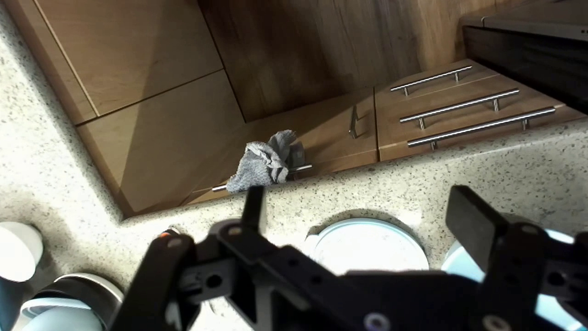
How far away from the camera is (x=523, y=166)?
43.3 centimetres

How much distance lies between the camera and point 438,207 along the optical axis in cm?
47.9

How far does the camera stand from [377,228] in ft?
1.651

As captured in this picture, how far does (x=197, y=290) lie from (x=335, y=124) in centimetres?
78.0

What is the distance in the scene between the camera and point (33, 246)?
63.1 cm

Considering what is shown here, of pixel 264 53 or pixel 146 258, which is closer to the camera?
pixel 146 258

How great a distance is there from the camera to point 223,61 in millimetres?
1297

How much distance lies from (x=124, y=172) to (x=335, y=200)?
17.54 inches

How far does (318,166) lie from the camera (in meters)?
0.641

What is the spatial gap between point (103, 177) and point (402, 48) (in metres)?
1.010

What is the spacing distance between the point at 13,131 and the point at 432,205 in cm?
68.6

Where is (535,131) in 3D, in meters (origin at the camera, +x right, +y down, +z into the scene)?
(0.303, -0.044, 0.427)

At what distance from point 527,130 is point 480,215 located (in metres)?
0.388

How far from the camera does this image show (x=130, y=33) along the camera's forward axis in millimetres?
795

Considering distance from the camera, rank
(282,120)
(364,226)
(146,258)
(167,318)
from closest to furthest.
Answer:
(167,318)
(146,258)
(364,226)
(282,120)

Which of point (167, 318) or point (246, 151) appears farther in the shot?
point (246, 151)

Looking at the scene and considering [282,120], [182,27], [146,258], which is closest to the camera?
[146,258]

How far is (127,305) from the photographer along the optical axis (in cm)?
8.3

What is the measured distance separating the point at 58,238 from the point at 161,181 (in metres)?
0.221

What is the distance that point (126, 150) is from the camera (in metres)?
0.703

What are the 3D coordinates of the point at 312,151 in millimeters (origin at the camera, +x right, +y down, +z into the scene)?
(35, -33, 733)

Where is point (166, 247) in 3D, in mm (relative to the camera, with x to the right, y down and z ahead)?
(-40, 25, 104)

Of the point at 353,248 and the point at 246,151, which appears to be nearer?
the point at 353,248
